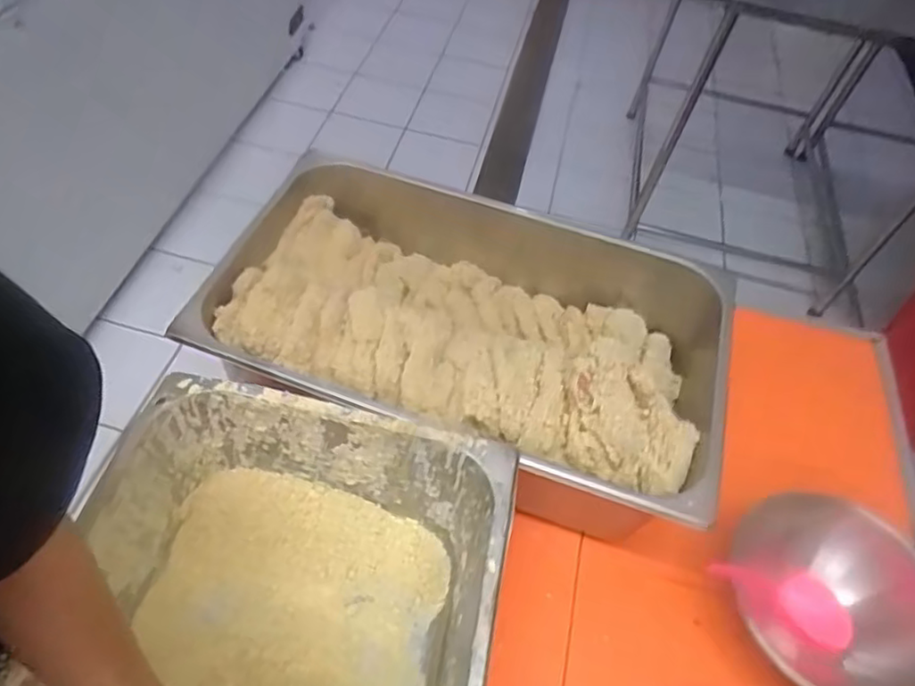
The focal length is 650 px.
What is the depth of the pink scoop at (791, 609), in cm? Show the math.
Endpoints: (722, 562), (844, 651)
Real span ≈ 14.8 cm
Span in the image = sqrt((844 - 722)^2 + (651 - 562)^2) = 151 px
Depth = focal length * real span / span in the image = 650 * 14.8 / 151 = 63.7 cm
